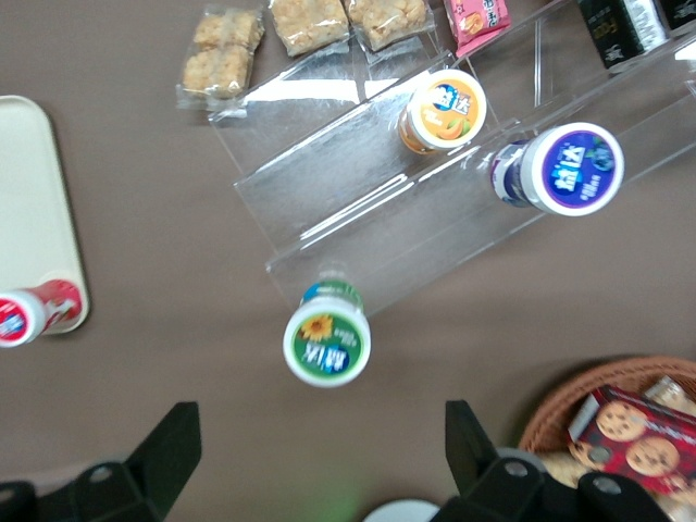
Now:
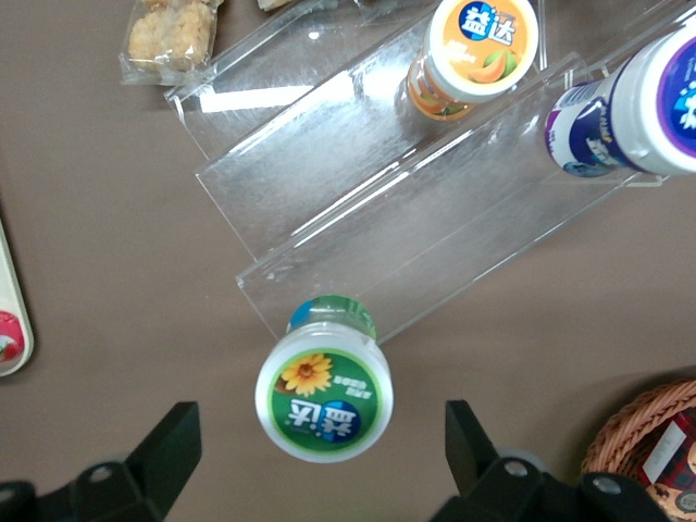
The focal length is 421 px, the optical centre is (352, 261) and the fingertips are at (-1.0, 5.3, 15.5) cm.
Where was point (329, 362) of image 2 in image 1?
[332, 321]
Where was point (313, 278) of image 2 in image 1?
[320, 268]
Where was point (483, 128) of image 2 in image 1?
[448, 167]
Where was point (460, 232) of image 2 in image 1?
[429, 241]
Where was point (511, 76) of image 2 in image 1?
[466, 136]
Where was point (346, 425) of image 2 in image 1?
[340, 363]
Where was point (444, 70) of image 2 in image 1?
[420, 129]
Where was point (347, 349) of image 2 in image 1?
[344, 314]
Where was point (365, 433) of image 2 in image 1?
[352, 367]
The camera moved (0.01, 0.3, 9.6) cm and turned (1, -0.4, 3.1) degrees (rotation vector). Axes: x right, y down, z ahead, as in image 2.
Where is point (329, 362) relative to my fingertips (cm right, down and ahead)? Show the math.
Match in image 1: (332, 321)
Lens distortion: small
Corrected for the turn = (332, 321) rotated by (-1, 0.4, -3.1) degrees = (338, 329)
Shift in y = 329 − 362 = -33 px
Pixels from centre = 329 − 261 = 68 px
Depth = (focal length × move down − pixels from centre × move ahead) / shift = (421 × 0.3 − 68 × 9.6) / (-33) = (126.3 − 652.8) / (-33) = -526.5 / (-33) = 16.0 cm
Right of the camera = (x − centre x) × depth / focal length = (329 − 352) × 16.0 / 421 = -0.9 cm
Down from the camera = (y − centre y) × depth / focal length = (362 − 261) × 16.0 / 421 = 3.8 cm
Offset = (right, down, depth) − fingertips = (-0.9, 3.8, 16.0) − (-1.0, 5.3, 15.5) = (0.1, -1.5, 0.5) cm
Between the fingers? maybe
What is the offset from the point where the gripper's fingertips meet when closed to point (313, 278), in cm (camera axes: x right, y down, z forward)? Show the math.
Match in image 1: (320, 268)
Lens distortion: small, but the shift is too small to rely on once the turn is undone
Estimated depth ≈ 25.1 cm
Right of the camera = (x − centre x) × depth / focal length = (313 − 352) × 25.1 / 421 = -2.3 cm
Down from the camera = (y − centre y) × depth / focal length = (278 − 261) × 25.1 / 421 = 1.0 cm
Offset = (right, down, depth) − fingertips = (-2.3, 1.0, 25.1) − (-1.0, 5.3, 15.5) = (-1.3, -4.3, 9.6) cm
Between the fingers? no
